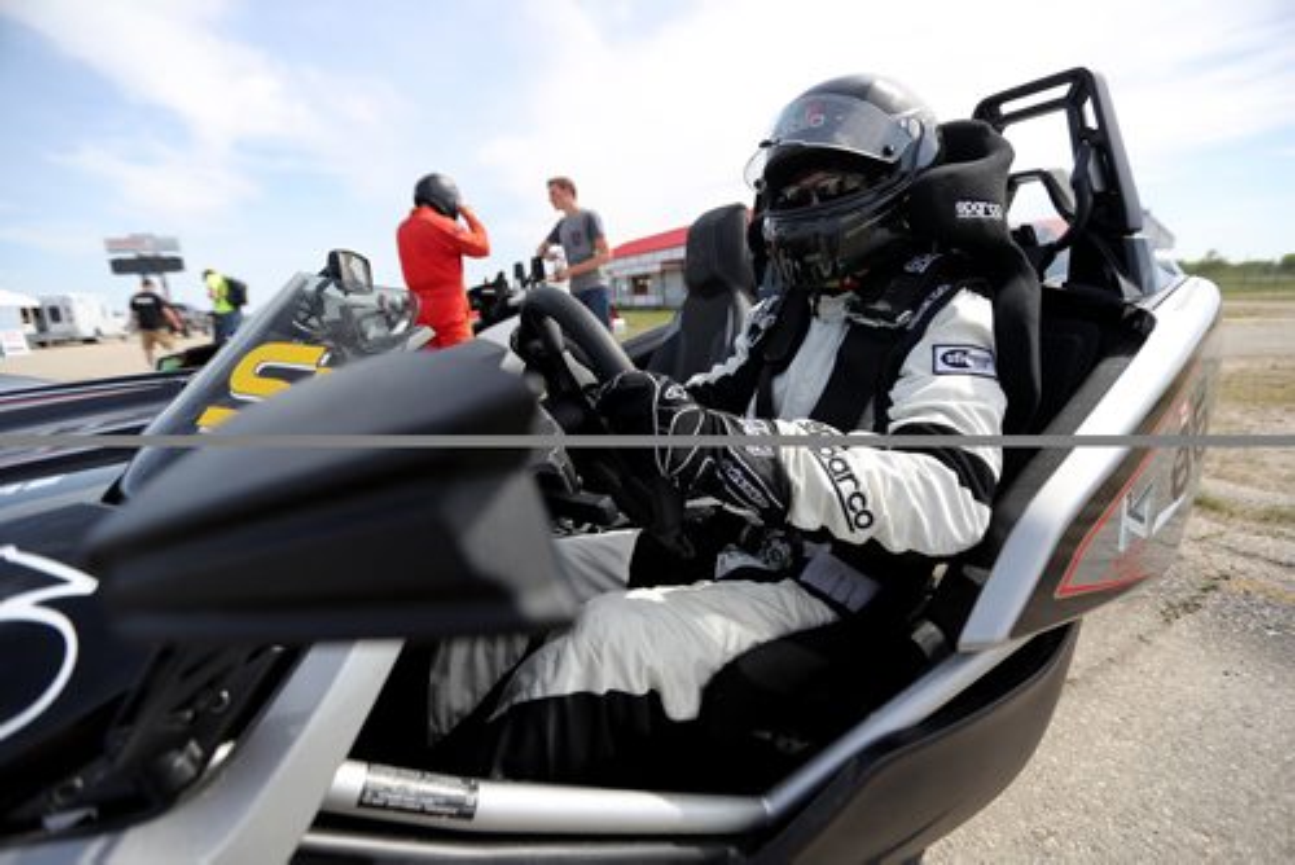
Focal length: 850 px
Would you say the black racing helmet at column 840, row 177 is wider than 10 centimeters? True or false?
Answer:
true
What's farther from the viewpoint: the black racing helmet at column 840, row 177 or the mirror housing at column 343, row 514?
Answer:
Farther: the black racing helmet
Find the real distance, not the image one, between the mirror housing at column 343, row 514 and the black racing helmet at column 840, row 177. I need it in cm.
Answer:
About 93.0 centimeters apart.
